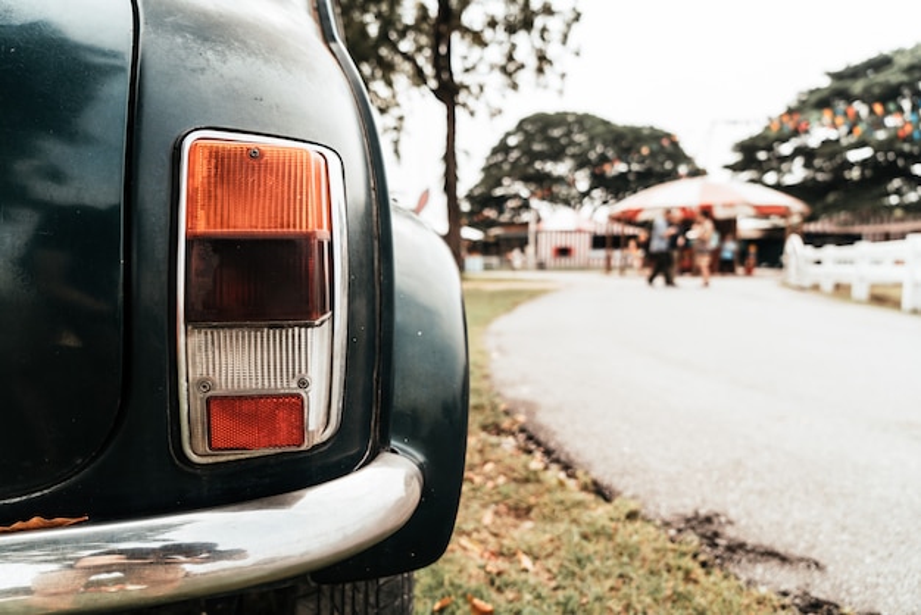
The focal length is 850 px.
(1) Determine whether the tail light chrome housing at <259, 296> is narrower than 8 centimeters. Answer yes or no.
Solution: no
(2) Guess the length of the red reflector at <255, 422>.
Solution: 7.4 centimeters
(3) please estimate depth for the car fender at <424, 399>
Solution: 70.3 centimeters
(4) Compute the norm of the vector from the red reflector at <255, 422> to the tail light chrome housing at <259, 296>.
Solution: 9.8 centimeters
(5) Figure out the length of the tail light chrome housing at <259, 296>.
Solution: 24.5 centimeters
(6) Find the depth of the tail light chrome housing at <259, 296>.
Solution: 65.7 centimeters
